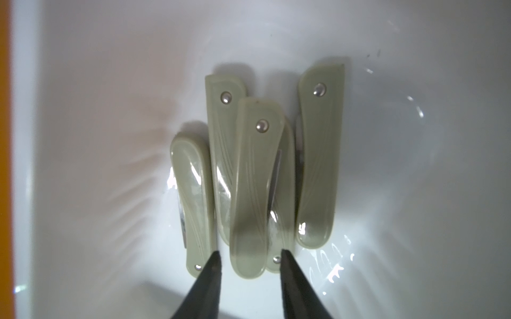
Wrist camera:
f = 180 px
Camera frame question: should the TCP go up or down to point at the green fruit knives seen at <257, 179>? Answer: up
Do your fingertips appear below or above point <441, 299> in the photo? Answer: above
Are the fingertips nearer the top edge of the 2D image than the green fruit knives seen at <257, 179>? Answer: no
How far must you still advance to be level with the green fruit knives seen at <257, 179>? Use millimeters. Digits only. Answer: 18
